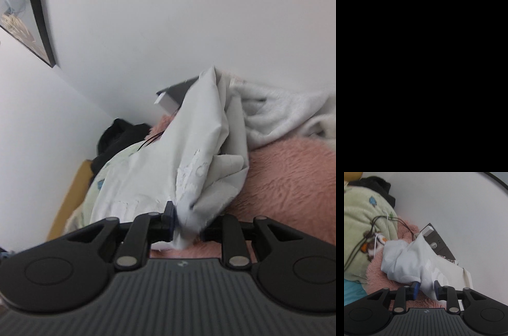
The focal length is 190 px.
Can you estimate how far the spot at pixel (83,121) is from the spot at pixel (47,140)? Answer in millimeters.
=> 291 mm.
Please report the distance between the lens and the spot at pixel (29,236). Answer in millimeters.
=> 1212 mm.
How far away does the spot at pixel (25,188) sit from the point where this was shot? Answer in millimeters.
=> 1147 mm.
